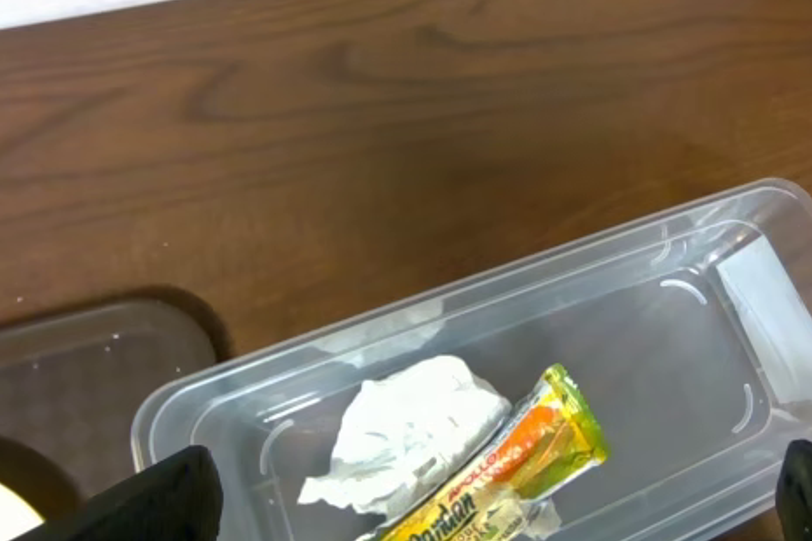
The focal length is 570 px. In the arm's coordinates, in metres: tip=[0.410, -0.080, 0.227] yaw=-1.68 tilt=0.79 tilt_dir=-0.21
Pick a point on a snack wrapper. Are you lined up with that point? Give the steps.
Snack wrapper: pixel (484, 489)
Where the gripper would land if lowered straight down: (448, 495)
Offset right in the image ≈ 0.018 m
Offset up in the image ≈ 0.003 m
Image right, in the arm's axes = (cos(yaw), sin(yaw)) = (cos(-1.68), sin(-1.68)) = (-0.109, -0.994)
Image up, in the arm's axes = (-sin(yaw), cos(yaw)) = (0.994, -0.109)
Move = offset right · image right + offset up · image up = 0.018 · (-0.109, -0.994) + 0.003 · (0.994, -0.109) = (0.001, -0.018) m
Target = tip + move = (0.410, -0.080) + (0.001, -0.018) = (0.411, -0.098) m
Distance to move = √(0.001² + (-0.018)²) = 0.018 m
Lined up (within 0.02 m)? 0.018 < 0.02, so yes
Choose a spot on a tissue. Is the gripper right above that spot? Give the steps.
Tissue: pixel (407, 431)
Where the gripper would land if lowered straight down: (448, 495)
Offset right in the image ≈ -0.021 m
Offset up in the image ≈ 0.031 m
Image right, in the arm's axes = (cos(yaw), sin(yaw)) = (cos(-1.68), sin(-1.68)) = (-0.109, -0.994)
Image up, in the arm's axes = (-sin(yaw), cos(yaw)) = (0.994, -0.109)
Move = offset right · image right + offset up · image up = -0.021 · (-0.109, -0.994) + 0.031 · (0.994, -0.109) = (0.033, 0.017) m
Target = tip + move = (0.410, -0.080) + (0.033, 0.017) = (0.443, -0.063) m
Distance to move = √(0.033² + 0.017²) = 0.037 m
Lined up (within 0.02 m)? 0.037 ≥ 0.02, so no
